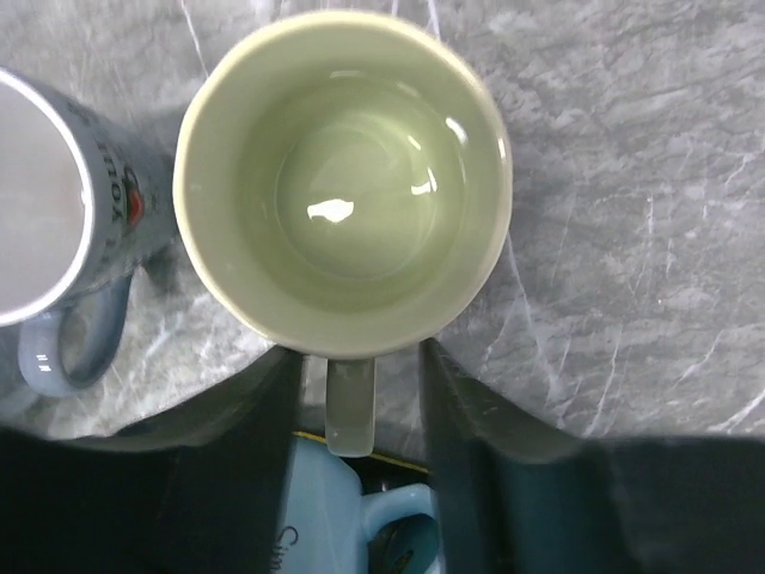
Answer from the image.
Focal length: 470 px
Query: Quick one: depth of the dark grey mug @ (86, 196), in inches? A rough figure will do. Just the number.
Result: 5
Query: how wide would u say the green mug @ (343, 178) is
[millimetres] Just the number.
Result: 87
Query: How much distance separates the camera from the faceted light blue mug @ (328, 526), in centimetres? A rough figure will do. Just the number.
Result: 16
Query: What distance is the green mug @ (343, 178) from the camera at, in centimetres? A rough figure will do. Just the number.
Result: 18
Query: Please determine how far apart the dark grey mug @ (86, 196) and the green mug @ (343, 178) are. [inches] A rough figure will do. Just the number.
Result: 4
